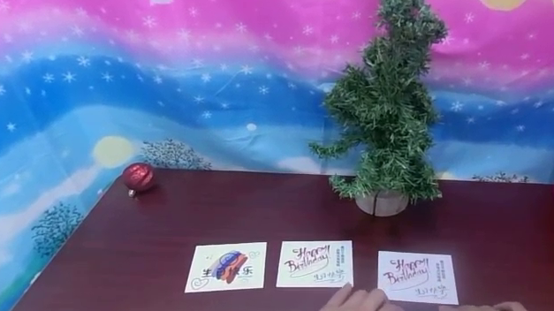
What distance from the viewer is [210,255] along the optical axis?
2.132 feet

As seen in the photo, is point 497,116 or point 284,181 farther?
point 284,181

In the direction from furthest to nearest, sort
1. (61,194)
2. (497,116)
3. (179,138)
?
(179,138)
(61,194)
(497,116)

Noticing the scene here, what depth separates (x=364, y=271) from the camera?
596 mm

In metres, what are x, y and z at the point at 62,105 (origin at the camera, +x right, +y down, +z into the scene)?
(-0.334, -0.088, 0.713)

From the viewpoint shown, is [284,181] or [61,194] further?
[284,181]

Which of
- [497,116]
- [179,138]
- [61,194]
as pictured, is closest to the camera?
[497,116]

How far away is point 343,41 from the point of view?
61.2 cm

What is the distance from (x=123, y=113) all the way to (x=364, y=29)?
452 millimetres

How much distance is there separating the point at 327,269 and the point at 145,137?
43.9 cm

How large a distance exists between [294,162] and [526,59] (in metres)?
0.423

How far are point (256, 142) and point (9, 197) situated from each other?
362 mm

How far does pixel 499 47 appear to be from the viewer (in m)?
0.544

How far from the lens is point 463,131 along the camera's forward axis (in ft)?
2.265

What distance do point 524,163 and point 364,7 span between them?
0.425 meters

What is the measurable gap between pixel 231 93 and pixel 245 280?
0.330 m

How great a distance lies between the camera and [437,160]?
734mm

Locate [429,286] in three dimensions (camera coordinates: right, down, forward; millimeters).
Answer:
(215, 208, 561)

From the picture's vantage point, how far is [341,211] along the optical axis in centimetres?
70.3

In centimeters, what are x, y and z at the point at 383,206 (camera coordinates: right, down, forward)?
(17.5, 9.4, 66.4)

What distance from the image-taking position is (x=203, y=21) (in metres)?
0.640

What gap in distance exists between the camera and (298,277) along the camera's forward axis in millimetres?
597

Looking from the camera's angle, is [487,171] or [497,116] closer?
[497,116]
